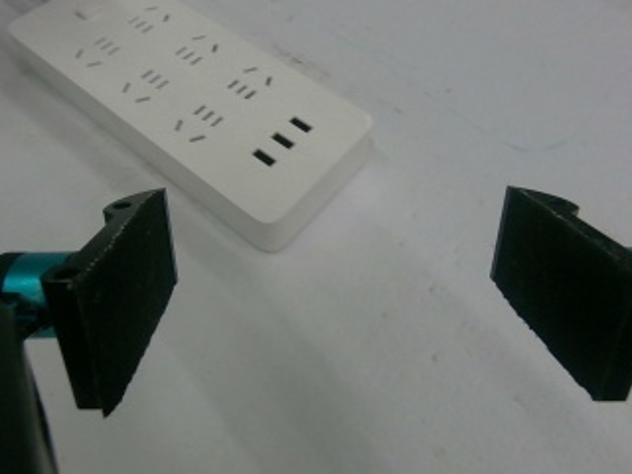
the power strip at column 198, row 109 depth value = 9 inches
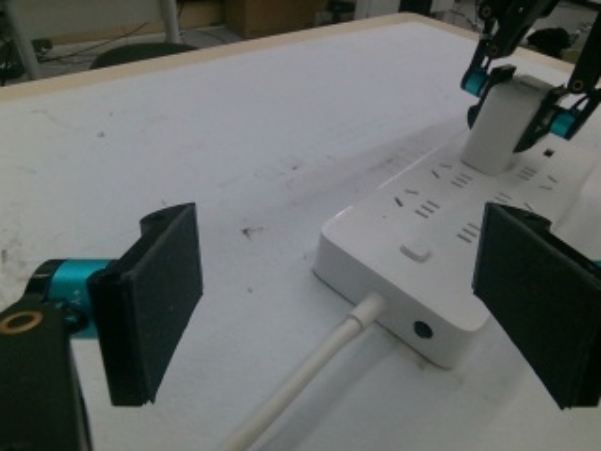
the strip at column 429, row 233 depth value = 8 inches
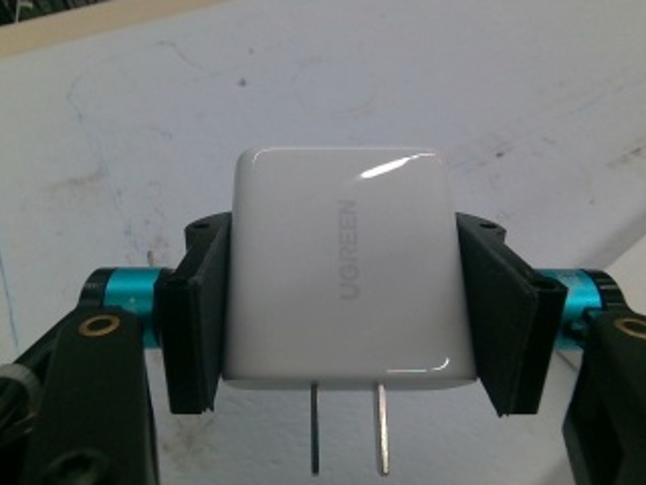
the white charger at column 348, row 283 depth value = 4 inches
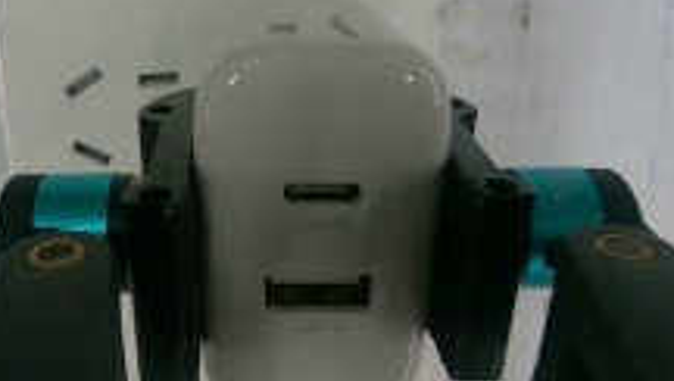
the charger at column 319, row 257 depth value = 4 inches
